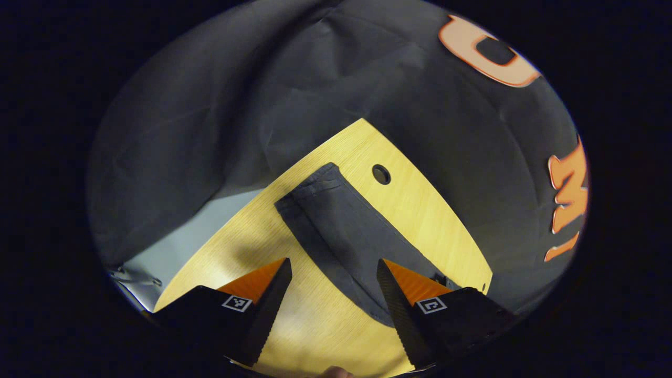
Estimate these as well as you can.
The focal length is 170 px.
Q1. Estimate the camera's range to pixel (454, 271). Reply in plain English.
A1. 23.8 cm or so.

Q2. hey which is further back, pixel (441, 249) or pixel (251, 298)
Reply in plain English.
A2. It would be pixel (441, 249).

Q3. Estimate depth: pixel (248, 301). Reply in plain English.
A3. The camera is 6.0 cm from pixel (248, 301).

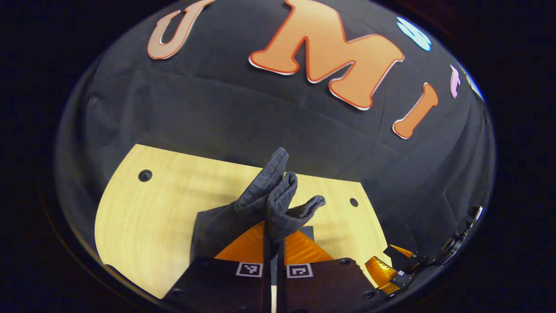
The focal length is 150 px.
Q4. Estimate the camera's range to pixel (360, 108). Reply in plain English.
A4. 33.5 cm or so.

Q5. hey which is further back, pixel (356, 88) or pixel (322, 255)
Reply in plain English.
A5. It would be pixel (356, 88).

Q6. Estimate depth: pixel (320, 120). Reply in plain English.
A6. The camera is 37.0 cm from pixel (320, 120).

